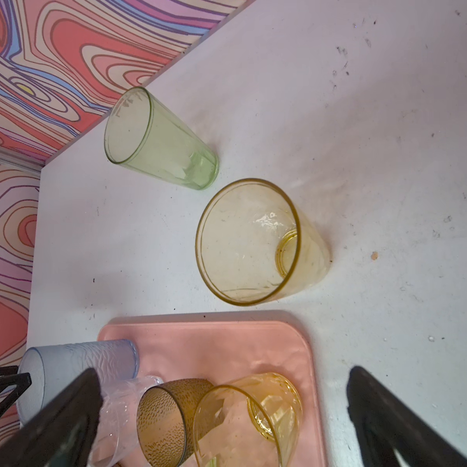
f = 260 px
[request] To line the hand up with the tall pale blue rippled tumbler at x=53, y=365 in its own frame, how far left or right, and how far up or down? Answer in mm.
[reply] 195 mm to the left, 187 mm down
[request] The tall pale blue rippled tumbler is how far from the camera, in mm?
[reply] 314 mm
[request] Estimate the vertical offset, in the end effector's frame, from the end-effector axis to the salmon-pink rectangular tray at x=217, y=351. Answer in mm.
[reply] 191 mm down
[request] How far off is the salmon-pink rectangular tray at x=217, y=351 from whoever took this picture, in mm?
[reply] 336 mm
